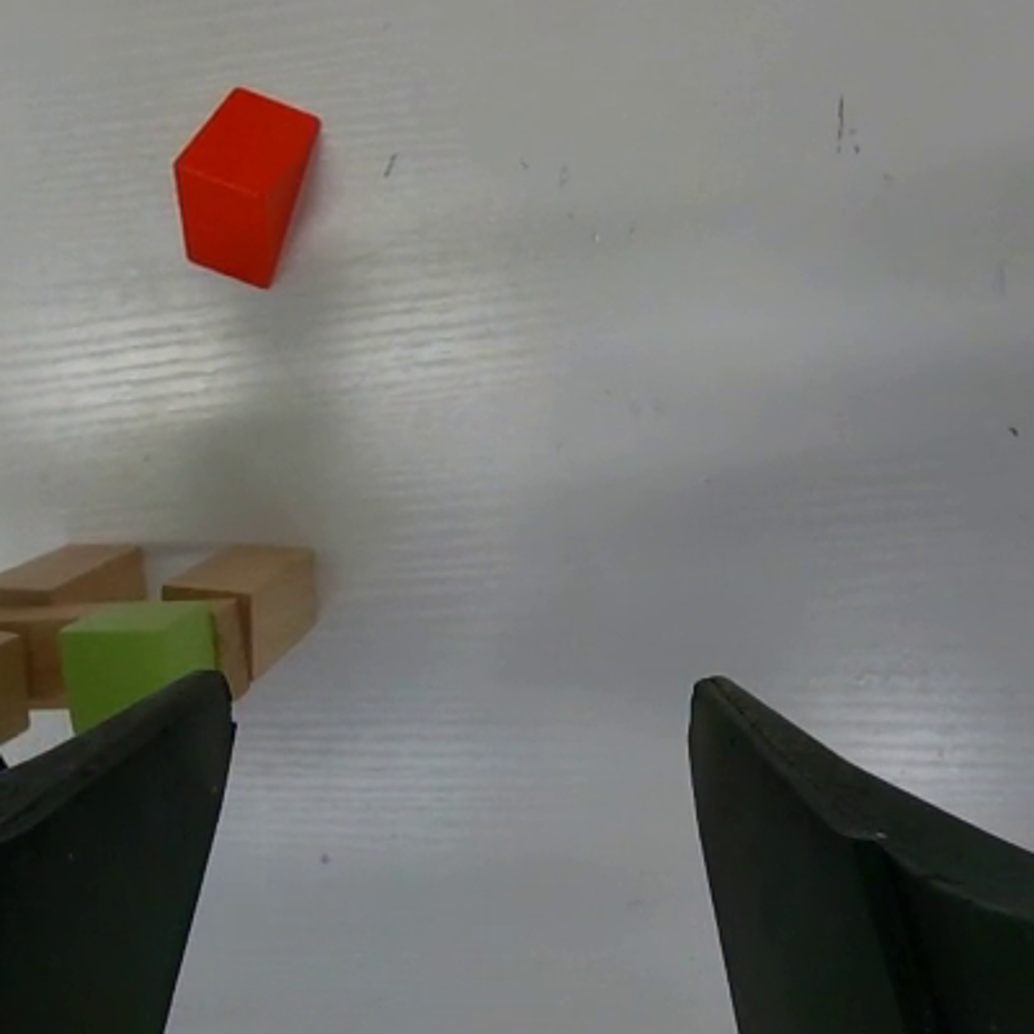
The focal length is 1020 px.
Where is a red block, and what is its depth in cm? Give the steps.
Position in the image: (241, 174)
Opposite edges: (209, 267), (264, 95)
Apparent size = sqrt((264 - 209)**2 + (267 - 95)**2) = 181 px
Real size ~ 4.8 cm
Distance from the camera = focal length * real size / apparent size = 1020 * 4.8 / 181 = 27.0 cm
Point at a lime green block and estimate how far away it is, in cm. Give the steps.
Position in the image: (125, 653)
Opposite edges: (65, 683), (209, 612)
Apparent size = sqrt((209 - 65)**2 + (683 - 612)**2) = 161 px
Real size ~ 3.4 cm
Distance from the camera = focal length * real size / apparent size = 1020 * 3.4 / 161 = 21.5 cm
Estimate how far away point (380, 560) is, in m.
0.297
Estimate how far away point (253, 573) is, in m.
0.269
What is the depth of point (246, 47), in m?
0.268
